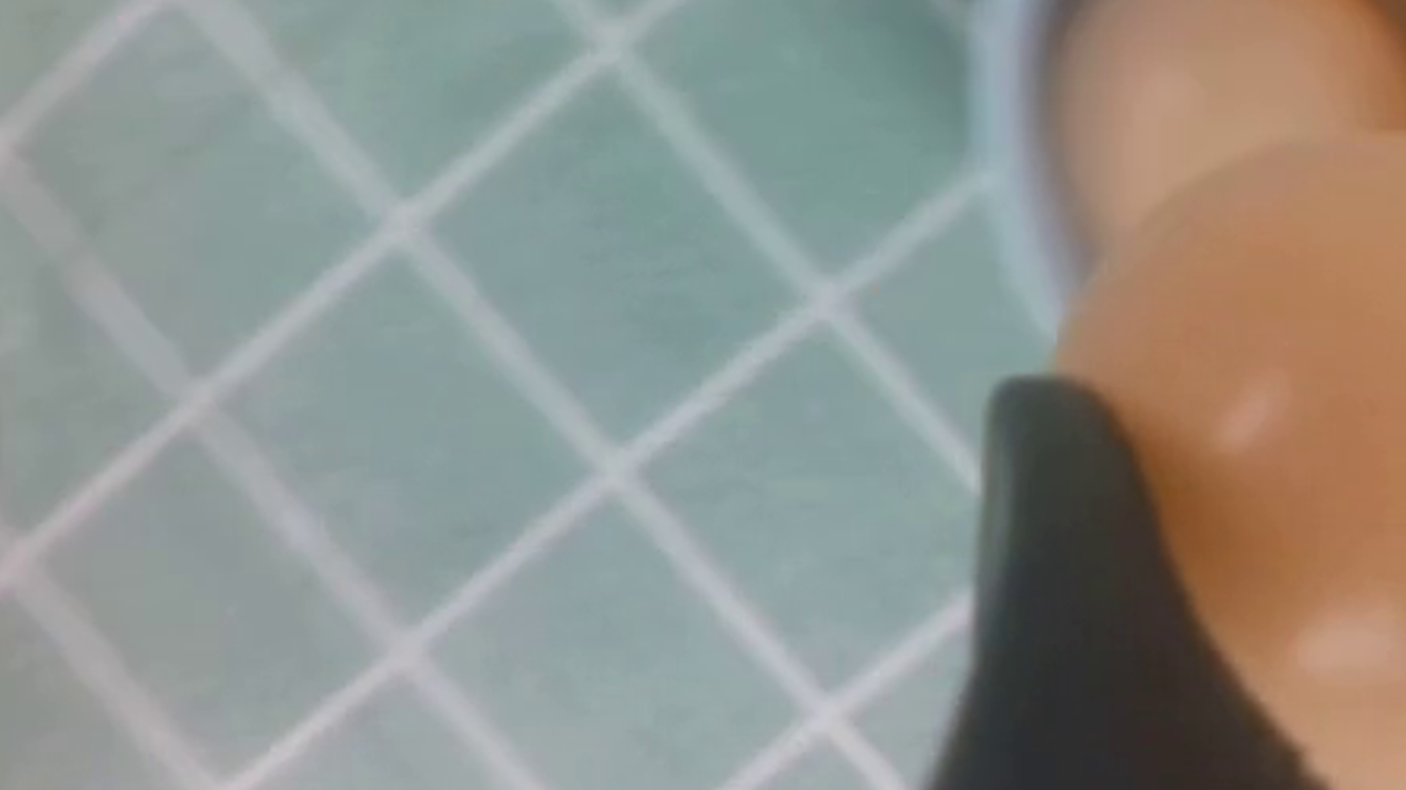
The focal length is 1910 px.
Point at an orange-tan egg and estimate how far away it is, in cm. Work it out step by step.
Location: (1223, 49)
Edges: (1055, 121), (1373, 10)
Apparent size = √((1373 − 1055)² + (121 − 10)²) = 337 px
Physical size ≈ 3.8 cm
Distance from the camera = focal length × physical size / apparent size = 1910 × 3.8 / 337 = 21.5 cm
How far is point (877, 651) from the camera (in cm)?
27.8
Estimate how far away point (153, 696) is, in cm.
29.2
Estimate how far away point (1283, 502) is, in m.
0.12
